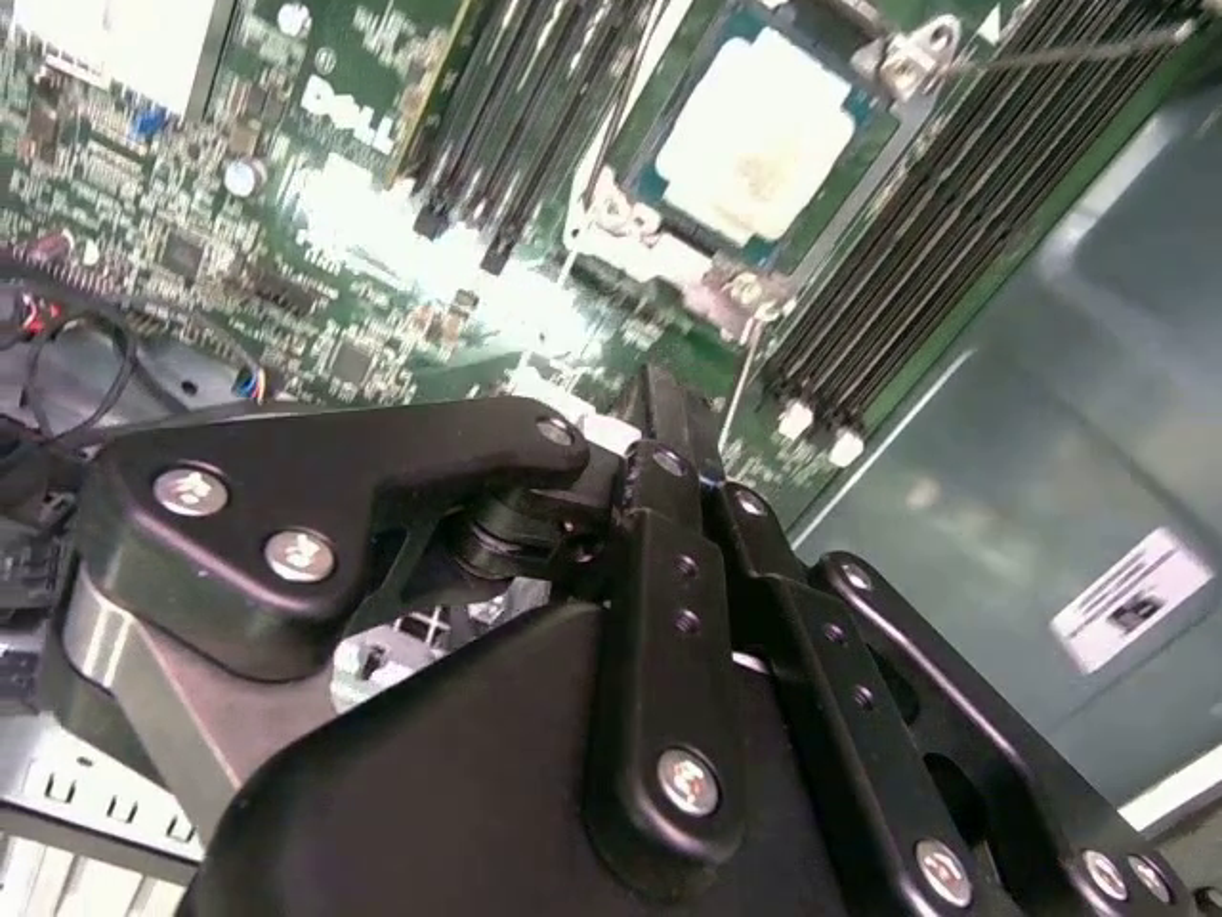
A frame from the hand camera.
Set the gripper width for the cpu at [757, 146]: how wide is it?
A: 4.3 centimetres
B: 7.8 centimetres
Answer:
A: 4.3 centimetres
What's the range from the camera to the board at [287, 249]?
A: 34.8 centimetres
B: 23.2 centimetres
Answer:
B: 23.2 centimetres
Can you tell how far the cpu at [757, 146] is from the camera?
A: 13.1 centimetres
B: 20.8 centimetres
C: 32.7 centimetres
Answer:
B: 20.8 centimetres
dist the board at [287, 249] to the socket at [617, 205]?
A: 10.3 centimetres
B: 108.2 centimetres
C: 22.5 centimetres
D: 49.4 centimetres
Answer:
A: 10.3 centimetres
